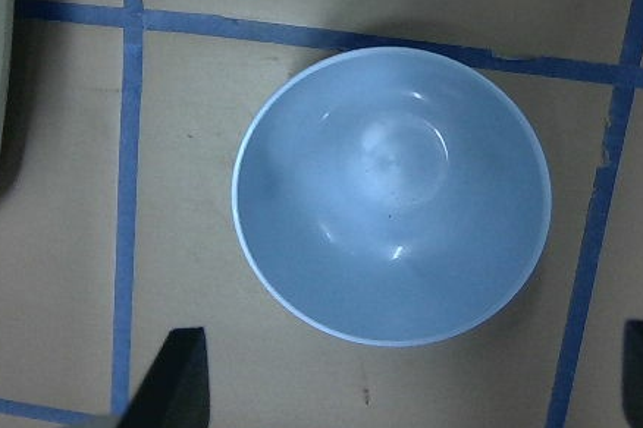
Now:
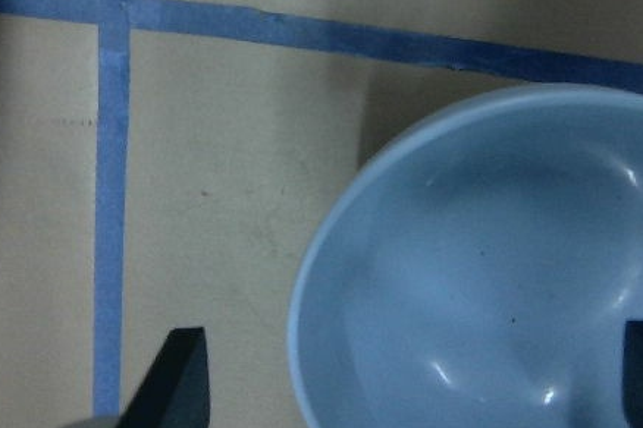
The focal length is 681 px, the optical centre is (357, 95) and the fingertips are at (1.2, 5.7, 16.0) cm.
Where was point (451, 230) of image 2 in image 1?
[341, 152]
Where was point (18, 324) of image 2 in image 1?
[66, 230]
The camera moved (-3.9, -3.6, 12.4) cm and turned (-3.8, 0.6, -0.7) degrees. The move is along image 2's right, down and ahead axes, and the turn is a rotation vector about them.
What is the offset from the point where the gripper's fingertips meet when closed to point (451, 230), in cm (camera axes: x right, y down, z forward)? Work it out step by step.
Same point in image 1: (341, 152)
Lens distortion: small
Corrected for the turn = (341, 152) rotated by (3.8, -0.6, 0.7) degrees = (334, 106)
Disparity in y = 106 − 230 = -124 px
Pixels from centre = 106 − 95 = 11 px
Depth = (focal length × move down − pixels from centre × move ahead) ÷ disparity = (681 × (-3.6) − 11 × 12.4) ÷ (-124) = (-2451.6 − 136.4) ÷ (-124) = -2588 ÷ (-124) = 20.9 cm
Right of the camera = (x − centre x) × depth ÷ focal length = (451 − 357) × 20.9 ÷ 681 = 2.9 cm
Down from the camera = (y − centre y) × depth ÷ focal length = (230 − 95) × 20.9 ÷ 681 = 4.1 cm
Offset = (right, down, depth) − fingertips = (2.9, 4.1, 20.9) − (1.2, 5.7, 16.0) = (1.7, -1.6, 4.9) cm
Between the fingers? no
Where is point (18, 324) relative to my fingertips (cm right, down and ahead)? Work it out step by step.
Same point in image 1: (66, 230)
Lens distortion: small
Corrected for the turn = (66, 230) rotated by (3.8, -0.6, 0.7) degrees = (59, 181)
Disparity in y = 181 − 324 = -143 px
Pixels from centre = 181 − 95 = 86 px
Depth = (focal length × move down − pixels from centre × move ahead) ÷ disparity = (681 × (-3.6) − 86 × 12.4) ÷ (-143) = (-2451.6 − 1066.4) ÷ (-143) = -3518 ÷ (-143) = 24.6 cm
Right of the camera = (x − centre x) × depth ÷ focal length = (18 − 357) × 24.6 ÷ 681 = -12.2 cm
Down from the camera = (y − centre y) × depth ÷ focal length = (324 − 95) × 24.6 ÷ 681 = 8.3 cm
Offset = (right, down, depth) − fingertips = (-12.2, 8.3, 24.6) − (1.2, 5.7, 16.0) = (-13.4, 2.6, 8.6) cm
Between the fingers? no
